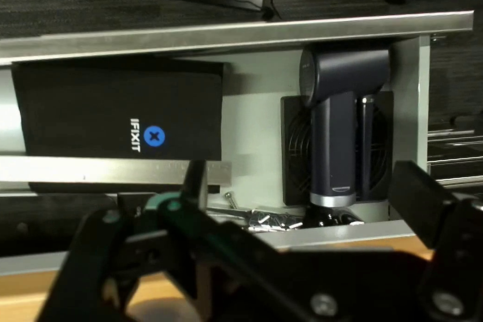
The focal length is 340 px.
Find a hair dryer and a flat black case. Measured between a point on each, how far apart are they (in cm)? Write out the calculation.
Hair dryer: pixel (334, 141), depth ≈ 34.1 cm
Flat black case: pixel (81, 114), depth ≈ 33.0 cm
Difference in the image plane ≈ 25.1 cm
Depth difference = 34.1 - 33.0 = 1.1 cm
Distance = sqrt(difference in the image plane^2 + depth difference^2) = sqrt(25.1^2 + 1.1^2) = 25.1 cm
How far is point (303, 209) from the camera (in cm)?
39.4
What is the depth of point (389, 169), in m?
0.382
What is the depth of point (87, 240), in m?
0.096
